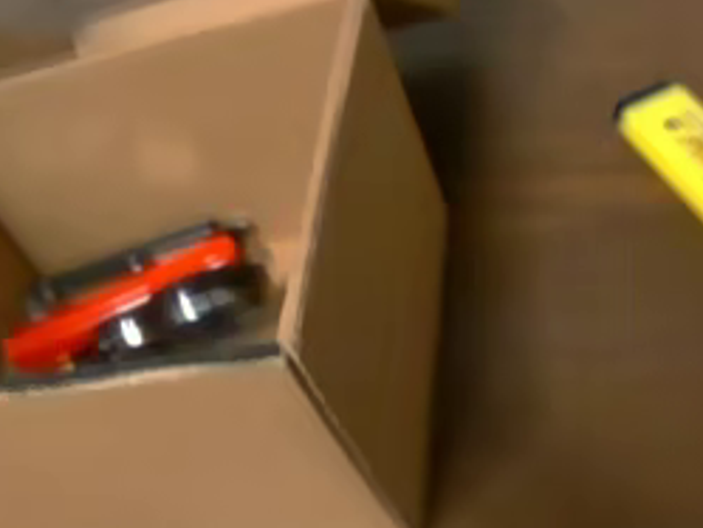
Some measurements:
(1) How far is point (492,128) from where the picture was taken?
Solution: about 14.5 in
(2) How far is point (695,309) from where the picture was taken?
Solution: about 11.2 in
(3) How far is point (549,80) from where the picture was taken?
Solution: about 14.8 in
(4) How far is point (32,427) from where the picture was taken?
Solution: about 8.9 in
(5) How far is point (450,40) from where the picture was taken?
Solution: about 16.3 in
